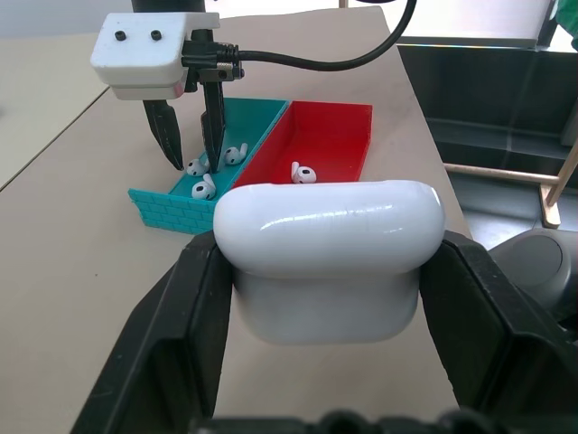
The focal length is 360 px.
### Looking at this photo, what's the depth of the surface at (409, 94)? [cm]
38 centimetres

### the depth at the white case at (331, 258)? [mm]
75 millimetres

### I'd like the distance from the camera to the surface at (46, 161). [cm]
35 centimetres

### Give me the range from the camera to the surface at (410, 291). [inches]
3 inches

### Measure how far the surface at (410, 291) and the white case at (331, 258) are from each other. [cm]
3 centimetres

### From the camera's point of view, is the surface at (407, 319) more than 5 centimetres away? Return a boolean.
true

